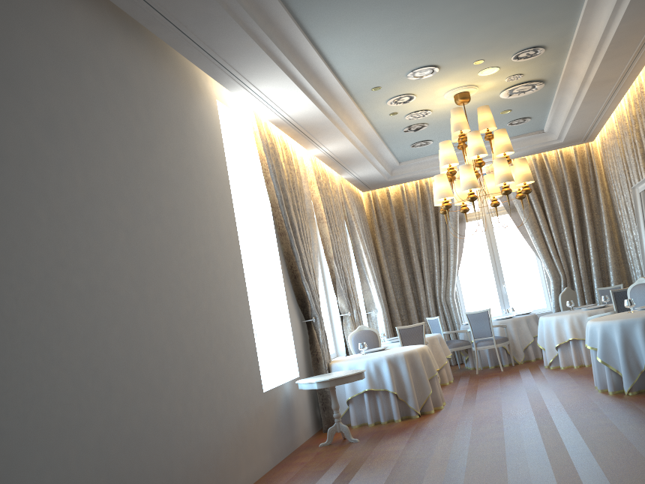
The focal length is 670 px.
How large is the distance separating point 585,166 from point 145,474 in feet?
39.3

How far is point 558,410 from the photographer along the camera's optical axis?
24.1ft

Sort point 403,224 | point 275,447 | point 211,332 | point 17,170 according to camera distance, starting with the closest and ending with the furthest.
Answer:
point 17,170 → point 211,332 → point 275,447 → point 403,224

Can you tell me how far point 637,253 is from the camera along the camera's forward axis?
12368 mm

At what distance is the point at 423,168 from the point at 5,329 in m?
11.1

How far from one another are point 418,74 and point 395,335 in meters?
7.19

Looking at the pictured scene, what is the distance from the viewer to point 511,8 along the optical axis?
23.3ft

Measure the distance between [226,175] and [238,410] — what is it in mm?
2545

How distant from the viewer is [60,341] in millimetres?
4010

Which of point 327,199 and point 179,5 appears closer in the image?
point 179,5

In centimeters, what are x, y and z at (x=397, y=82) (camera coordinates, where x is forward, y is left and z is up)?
(880, -100, 212)

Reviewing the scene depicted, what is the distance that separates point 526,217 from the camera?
1394cm

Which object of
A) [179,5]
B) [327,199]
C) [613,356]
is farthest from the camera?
[327,199]

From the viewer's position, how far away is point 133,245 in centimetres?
507

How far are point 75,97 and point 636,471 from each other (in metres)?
4.73

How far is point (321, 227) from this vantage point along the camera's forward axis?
35.9 feet

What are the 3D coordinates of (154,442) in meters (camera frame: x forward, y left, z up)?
(4.82, 1.21, -1.45)

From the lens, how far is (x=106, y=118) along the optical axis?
16.6 ft

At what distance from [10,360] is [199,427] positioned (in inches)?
88.8

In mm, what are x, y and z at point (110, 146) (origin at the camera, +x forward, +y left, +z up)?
(5031, 1610, 724)

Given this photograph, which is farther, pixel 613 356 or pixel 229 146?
pixel 229 146

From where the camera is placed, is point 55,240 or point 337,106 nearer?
point 55,240

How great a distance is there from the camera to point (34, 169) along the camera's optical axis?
4089 millimetres
